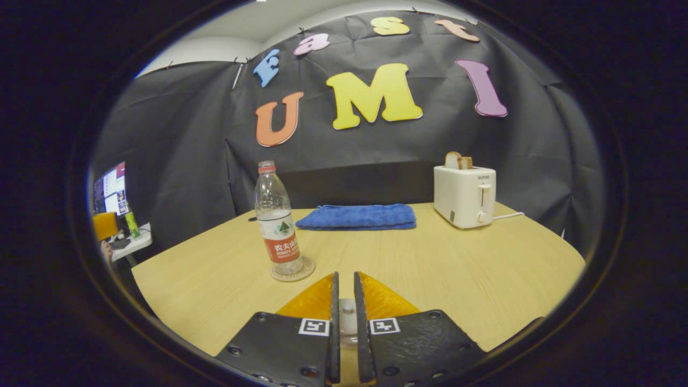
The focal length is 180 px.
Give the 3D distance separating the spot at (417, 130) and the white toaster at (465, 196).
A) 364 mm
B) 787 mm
A
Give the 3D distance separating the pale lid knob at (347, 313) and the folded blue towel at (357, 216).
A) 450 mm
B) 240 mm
A
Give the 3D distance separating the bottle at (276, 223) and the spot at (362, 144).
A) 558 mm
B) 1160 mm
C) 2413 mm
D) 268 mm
A
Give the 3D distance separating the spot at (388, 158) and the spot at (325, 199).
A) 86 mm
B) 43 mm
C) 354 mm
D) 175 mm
C
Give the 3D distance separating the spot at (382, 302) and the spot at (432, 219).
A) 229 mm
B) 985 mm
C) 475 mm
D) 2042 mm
C
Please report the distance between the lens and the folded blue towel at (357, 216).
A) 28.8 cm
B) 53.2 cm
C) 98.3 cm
B
